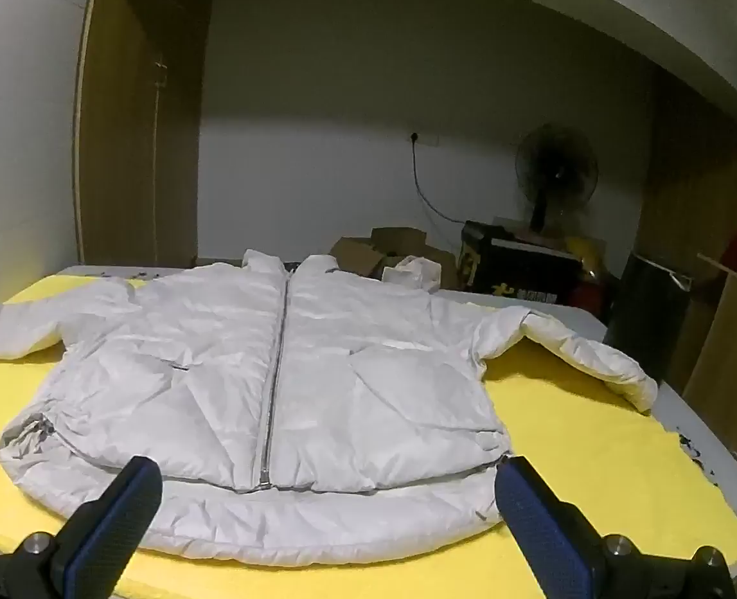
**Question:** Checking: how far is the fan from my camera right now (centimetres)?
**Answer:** 170.0 cm.

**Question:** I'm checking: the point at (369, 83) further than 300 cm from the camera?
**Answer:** No.

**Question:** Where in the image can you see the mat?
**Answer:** (589, 449)

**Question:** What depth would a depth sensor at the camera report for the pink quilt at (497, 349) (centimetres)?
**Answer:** Not found.

